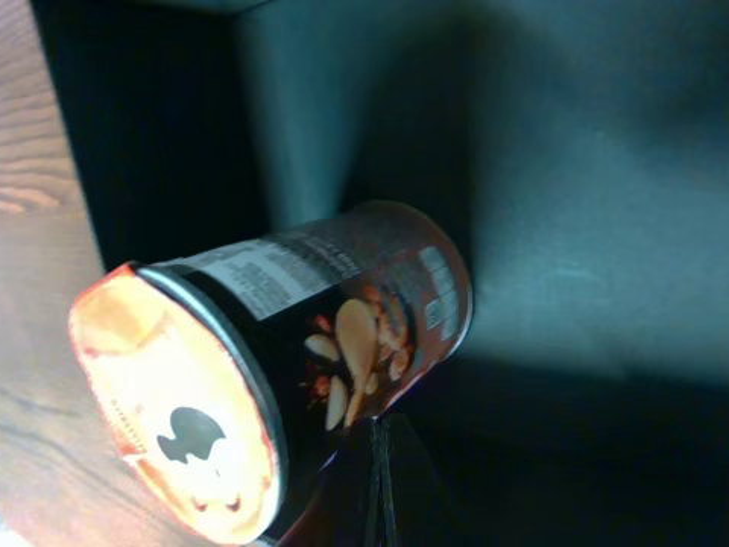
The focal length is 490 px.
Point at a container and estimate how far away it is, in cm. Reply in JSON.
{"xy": [254, 342], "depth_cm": 10.6}
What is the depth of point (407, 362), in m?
0.148
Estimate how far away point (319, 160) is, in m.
0.198
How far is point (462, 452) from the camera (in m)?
0.191
